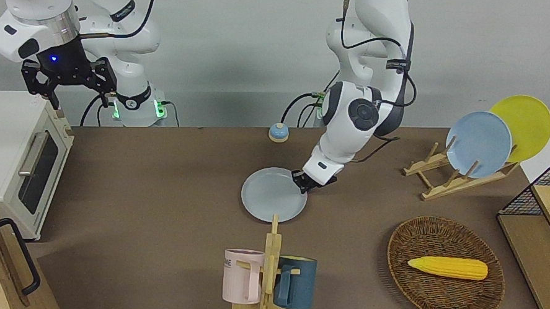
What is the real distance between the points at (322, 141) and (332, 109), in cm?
7.6
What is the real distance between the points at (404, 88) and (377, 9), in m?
0.180
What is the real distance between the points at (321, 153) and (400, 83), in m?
0.234
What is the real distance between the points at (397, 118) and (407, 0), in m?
0.245
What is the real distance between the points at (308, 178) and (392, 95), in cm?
28.4
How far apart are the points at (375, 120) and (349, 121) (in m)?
0.054
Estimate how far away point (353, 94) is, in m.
0.814
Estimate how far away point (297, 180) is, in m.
1.000
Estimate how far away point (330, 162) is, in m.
0.876
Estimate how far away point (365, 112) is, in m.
0.776
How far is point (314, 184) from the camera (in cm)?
102.2
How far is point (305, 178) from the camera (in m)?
0.993
